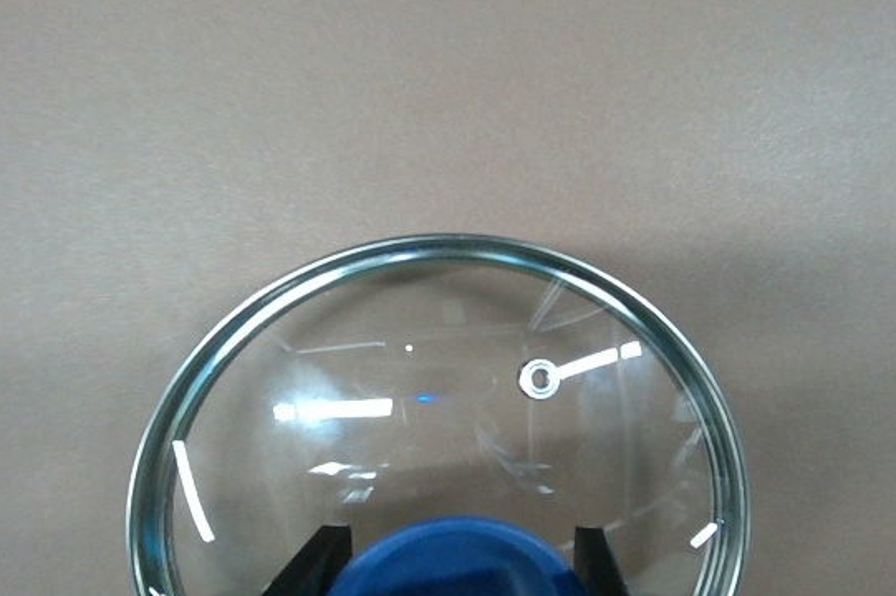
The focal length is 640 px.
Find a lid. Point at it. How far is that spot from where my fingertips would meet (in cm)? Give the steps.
Where the fingertips would meet: at (460, 582), depth: about 16.4 cm
Lid: at (419, 378), depth: about 19.3 cm
Forward = object depth - fingertip depth = 19.3 - 16.4 = 2.9 cm
Right of the fingertips: about -1.4 cm
Down from the fingertips: about -5.1 cm
Total distance = sqrt(forward^2 + right^2 + down^2) = sqrt(2.9^2 + (-1.4)^2 + (-5.1)^2) = 6.0 cm
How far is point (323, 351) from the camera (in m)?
0.190
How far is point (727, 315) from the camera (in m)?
0.214
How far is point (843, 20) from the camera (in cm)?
20.7
